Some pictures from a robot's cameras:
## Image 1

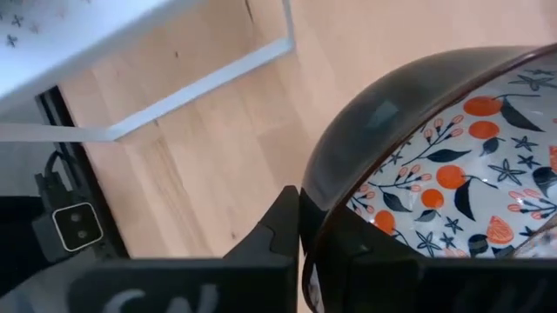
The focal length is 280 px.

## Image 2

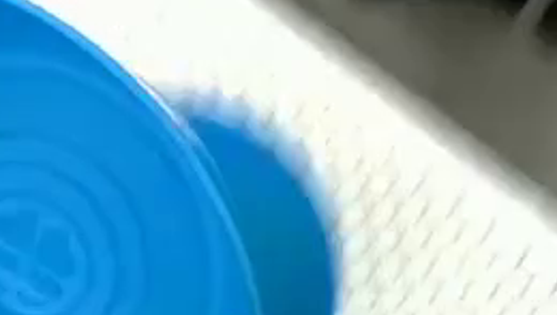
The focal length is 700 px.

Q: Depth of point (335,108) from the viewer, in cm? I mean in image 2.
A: 30.0
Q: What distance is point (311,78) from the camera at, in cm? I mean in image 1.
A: 28.4
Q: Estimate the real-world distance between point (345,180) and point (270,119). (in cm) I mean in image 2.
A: 4.1
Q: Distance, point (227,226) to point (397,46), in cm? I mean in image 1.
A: 25.1
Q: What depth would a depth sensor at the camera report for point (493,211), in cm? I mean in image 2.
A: 28.6
